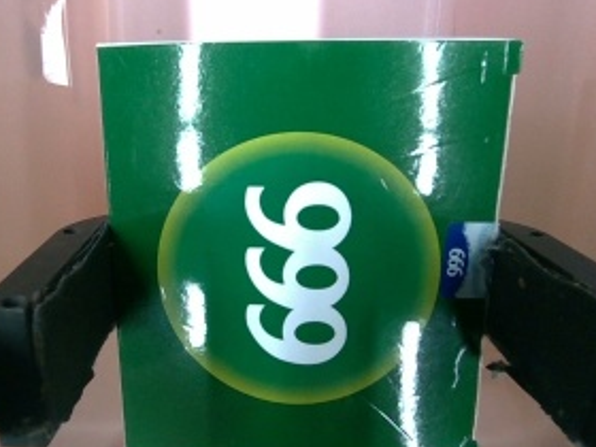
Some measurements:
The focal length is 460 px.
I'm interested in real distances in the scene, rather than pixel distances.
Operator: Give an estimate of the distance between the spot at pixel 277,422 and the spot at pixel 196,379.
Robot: The spot at pixel 277,422 and the spot at pixel 196,379 sit about 18 millimeters from each other.
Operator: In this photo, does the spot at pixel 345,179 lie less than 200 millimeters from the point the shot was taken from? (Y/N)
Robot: Y
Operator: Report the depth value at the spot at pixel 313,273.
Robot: In camera coordinates, the spot at pixel 313,273 has a depth of 87 millimeters.
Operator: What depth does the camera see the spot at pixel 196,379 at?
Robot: The spot at pixel 196,379 is at a depth of 92 millimeters.
